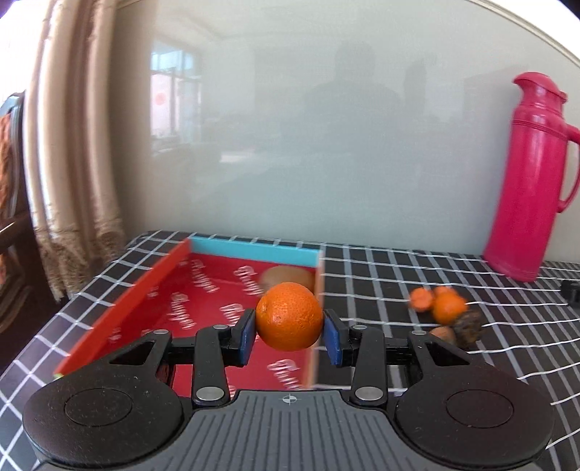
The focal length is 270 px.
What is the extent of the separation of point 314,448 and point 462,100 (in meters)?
0.550

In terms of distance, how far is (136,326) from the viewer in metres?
0.225

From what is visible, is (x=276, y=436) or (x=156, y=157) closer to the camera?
(x=276, y=436)

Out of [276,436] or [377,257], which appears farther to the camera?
[377,257]

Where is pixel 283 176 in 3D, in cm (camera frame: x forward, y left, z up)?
(47.7, 1.1, 13.3)

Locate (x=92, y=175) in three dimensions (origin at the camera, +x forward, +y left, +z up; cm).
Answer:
(41.8, 39.3, 14.9)

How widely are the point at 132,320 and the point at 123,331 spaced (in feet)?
0.055

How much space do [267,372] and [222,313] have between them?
95 mm

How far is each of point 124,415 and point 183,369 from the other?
187 millimetres

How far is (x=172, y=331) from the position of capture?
253mm

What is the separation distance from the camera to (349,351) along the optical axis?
0.095m

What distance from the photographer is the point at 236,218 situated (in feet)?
1.710

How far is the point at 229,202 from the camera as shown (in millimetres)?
509

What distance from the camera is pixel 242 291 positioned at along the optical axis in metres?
0.326

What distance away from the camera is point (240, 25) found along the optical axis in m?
0.360

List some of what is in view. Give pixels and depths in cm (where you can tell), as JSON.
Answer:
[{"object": "kiwi", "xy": [286, 277]}, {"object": "tabletop", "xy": [399, 275], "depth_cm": 38.2}, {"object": "red thermos", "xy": [529, 181]}, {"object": "red box", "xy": [203, 308], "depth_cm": 29.2}, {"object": "orange", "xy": [289, 315]}]

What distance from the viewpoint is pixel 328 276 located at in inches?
14.72

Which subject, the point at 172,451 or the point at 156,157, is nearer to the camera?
the point at 172,451
